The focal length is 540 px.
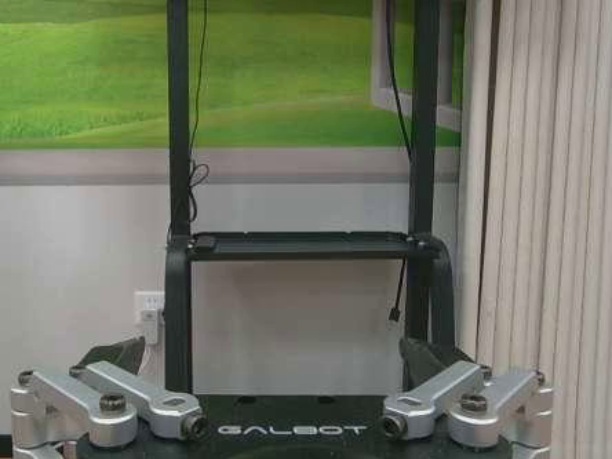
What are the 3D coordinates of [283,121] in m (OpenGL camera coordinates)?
(-0.054, 0.247, -1.236)

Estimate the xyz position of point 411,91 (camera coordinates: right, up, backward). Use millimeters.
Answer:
(236, 313, -1251)

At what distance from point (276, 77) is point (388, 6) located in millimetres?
293

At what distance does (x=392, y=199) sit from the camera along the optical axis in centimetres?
128.9

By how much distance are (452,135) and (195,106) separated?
594 mm

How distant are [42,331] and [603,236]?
128.0 cm

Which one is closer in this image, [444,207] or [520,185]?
[520,185]

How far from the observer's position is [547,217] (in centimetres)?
117.8

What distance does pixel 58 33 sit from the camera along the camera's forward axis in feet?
3.799

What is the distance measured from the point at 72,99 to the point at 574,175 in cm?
109.7

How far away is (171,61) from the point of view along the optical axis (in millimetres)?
1068

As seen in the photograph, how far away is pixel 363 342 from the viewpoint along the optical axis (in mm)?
1332

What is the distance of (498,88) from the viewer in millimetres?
1133

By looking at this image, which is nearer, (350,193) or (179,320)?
(179,320)

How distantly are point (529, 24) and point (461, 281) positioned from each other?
0.543 metres

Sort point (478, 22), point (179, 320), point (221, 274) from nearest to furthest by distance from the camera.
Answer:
point (179, 320) → point (478, 22) → point (221, 274)

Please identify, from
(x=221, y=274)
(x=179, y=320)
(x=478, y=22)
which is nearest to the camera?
(x=179, y=320)

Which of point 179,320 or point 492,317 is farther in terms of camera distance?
point 492,317

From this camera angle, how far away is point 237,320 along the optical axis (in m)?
1.293

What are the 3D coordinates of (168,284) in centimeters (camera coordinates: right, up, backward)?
(-26.2, -10.5, -101.0)

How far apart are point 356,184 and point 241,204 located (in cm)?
27.0

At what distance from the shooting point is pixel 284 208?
126.8cm

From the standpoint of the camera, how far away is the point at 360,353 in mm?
1335
